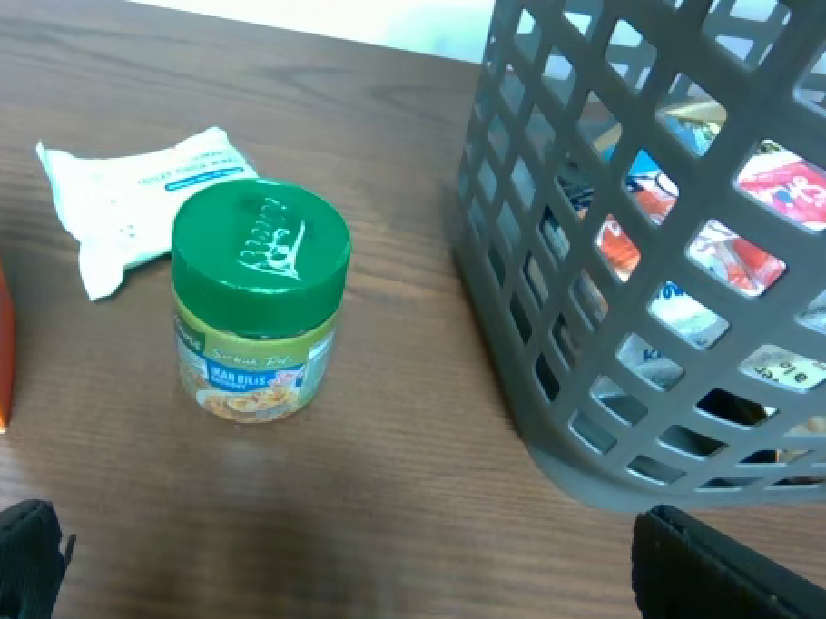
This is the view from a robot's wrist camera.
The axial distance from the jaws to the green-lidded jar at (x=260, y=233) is 138 millimeters.
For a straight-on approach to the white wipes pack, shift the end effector 112 millimeters left and 3 millimeters up.
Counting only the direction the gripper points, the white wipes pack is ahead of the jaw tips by 216 millimeters.
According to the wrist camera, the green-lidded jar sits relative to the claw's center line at 9 millimeters up.
